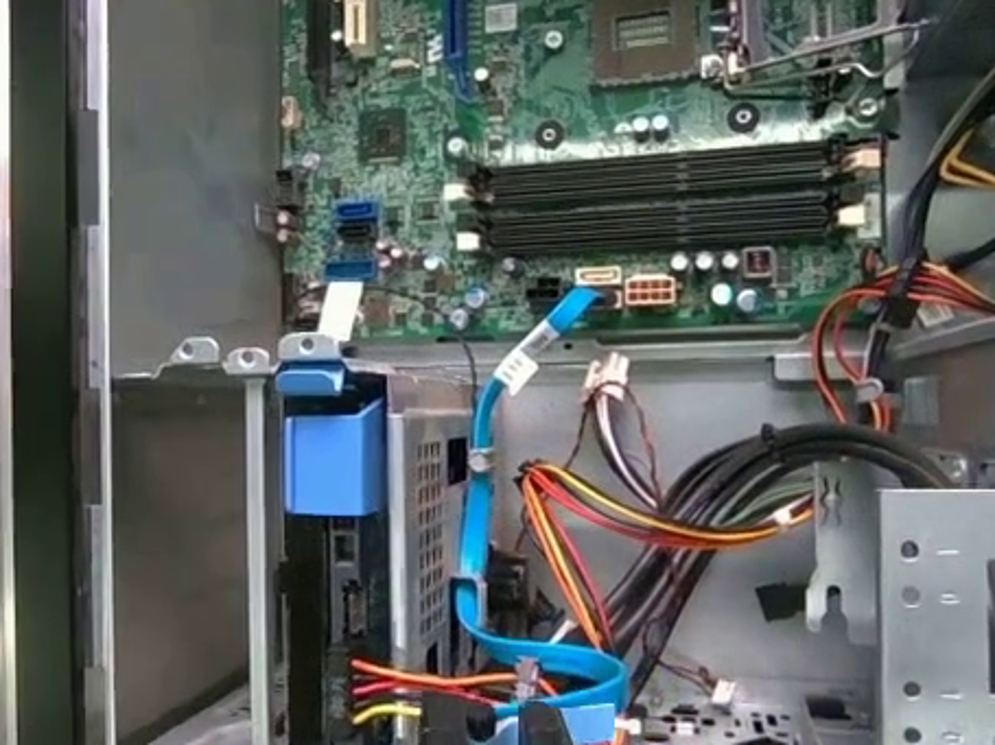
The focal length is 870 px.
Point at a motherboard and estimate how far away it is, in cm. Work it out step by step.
Location: (602, 77)
Endpoints: (283, 103), (888, 103)
Size in the image = 888 − 283 = 605 px
Physical size ≈ 24.2 cm
Depth = focal length × physical size ÷ size in the image = 870 × 24.2 ÷ 605 = 34.8 cm
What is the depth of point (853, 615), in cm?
28.1
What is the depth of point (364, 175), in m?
0.372
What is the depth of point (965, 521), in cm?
18.1
